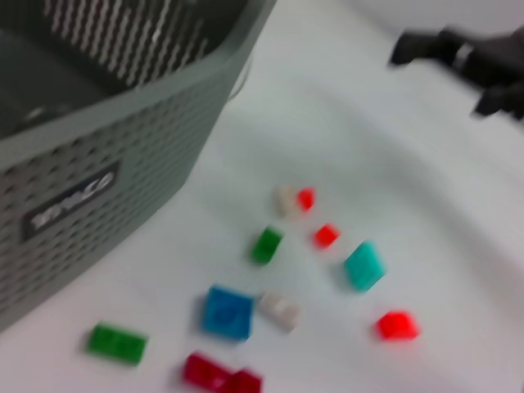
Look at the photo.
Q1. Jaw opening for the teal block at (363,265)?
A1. Maybe 1.4 inches.

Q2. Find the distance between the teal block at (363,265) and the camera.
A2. The camera is 16.1 inches from the teal block at (363,265).

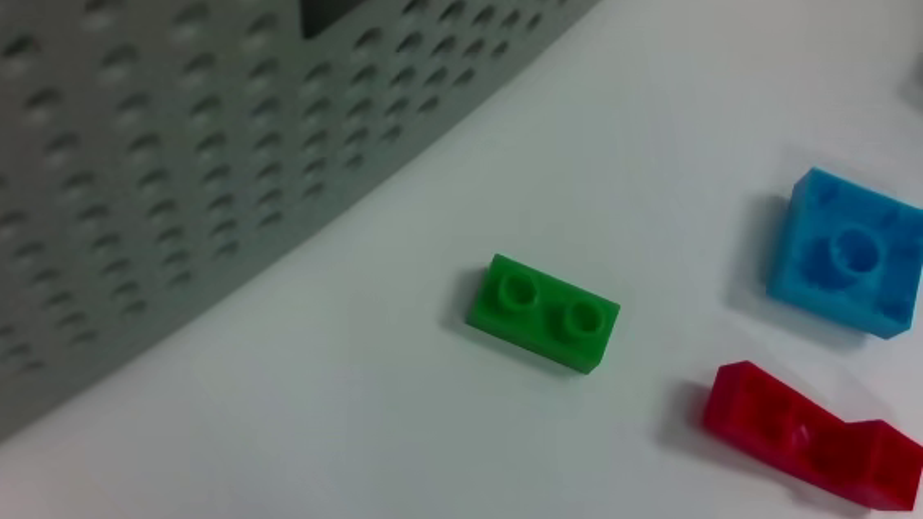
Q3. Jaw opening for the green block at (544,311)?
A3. Maybe 0.7 inches.

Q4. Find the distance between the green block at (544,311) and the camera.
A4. The camera is 8.9 inches from the green block at (544,311).

